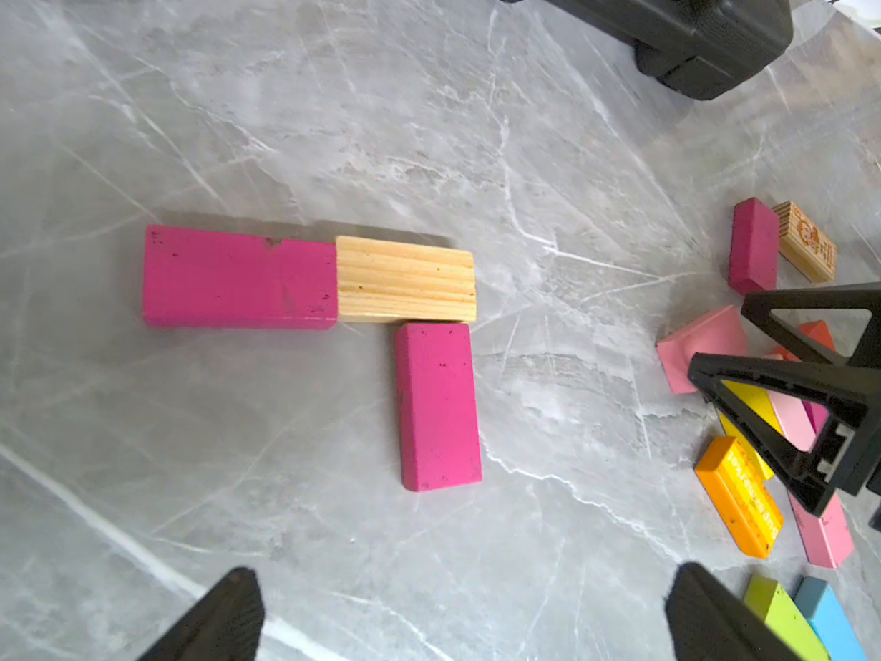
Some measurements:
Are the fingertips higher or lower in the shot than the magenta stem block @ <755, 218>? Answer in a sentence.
The fingertips are lower in the shot.

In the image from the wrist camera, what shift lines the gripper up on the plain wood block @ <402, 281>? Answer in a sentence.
Move 0.9 in to the left and 0.6 in up to align with the plain wood block @ <402, 281>.

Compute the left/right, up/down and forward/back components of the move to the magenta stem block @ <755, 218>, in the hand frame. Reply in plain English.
Roughly 7.7 in to the right, 0.0 in up and 10.0 in forward.

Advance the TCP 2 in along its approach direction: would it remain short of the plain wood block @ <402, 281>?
yes

